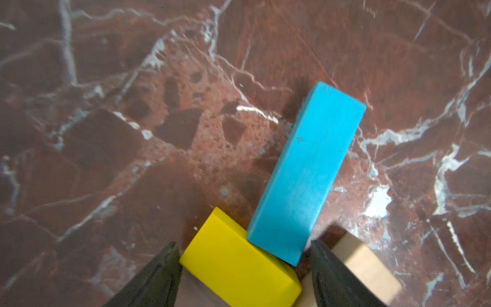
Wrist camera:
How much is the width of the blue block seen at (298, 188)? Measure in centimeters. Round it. 3 centimeters
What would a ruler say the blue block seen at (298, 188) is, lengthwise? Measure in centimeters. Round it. 9 centimeters
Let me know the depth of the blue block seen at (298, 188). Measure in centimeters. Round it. 9 centimeters
